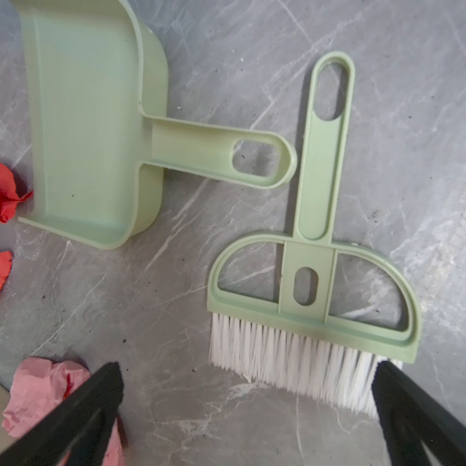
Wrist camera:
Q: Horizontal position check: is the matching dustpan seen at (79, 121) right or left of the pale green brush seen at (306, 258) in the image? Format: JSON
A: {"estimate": "left"}
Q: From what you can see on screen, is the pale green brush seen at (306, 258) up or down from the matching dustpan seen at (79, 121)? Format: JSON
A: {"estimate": "down"}
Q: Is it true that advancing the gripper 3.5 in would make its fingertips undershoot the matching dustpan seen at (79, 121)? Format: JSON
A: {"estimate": true}
